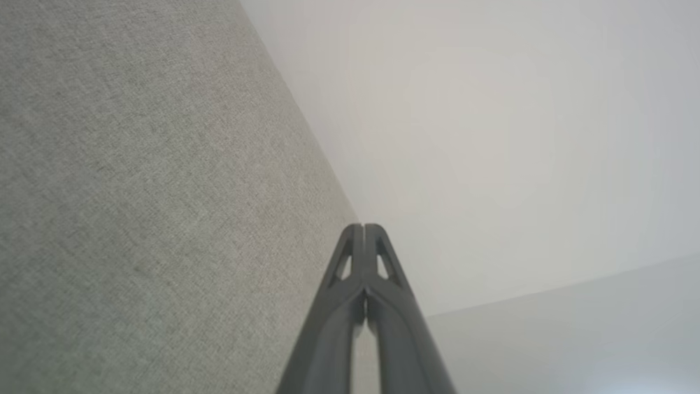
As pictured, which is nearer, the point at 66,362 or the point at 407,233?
the point at 66,362

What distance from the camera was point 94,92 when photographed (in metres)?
0.173

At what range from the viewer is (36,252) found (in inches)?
5.30

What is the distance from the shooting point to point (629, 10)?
0.430 m

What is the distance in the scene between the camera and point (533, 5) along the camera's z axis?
459mm

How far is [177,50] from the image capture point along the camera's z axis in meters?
0.240

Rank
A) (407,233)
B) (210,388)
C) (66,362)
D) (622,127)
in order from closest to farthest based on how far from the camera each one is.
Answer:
(66,362)
(210,388)
(622,127)
(407,233)

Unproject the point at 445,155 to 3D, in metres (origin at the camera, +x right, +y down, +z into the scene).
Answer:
(0.180, -0.081, 0.638)

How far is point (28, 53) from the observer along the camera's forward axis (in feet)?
0.491

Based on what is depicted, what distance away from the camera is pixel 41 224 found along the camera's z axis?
0.138 meters

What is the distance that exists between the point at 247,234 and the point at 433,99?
1.462 feet

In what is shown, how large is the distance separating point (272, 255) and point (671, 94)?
644 mm

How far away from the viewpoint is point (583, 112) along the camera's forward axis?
535 millimetres

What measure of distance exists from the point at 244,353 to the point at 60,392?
0.306 ft

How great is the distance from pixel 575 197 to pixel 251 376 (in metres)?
0.667

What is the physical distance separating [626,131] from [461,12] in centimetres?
35.0

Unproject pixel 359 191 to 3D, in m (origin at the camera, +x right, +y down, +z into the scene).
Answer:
(0.020, -0.013, 0.715)

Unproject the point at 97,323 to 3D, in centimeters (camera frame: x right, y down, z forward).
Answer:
(-10.6, 5.3, 14.8)

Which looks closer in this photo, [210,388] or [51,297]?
[51,297]

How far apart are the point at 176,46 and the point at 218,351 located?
0.203 metres

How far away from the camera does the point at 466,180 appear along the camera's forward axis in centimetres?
66.3

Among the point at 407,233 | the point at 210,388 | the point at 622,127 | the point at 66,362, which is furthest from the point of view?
the point at 407,233

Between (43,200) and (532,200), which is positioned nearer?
(43,200)
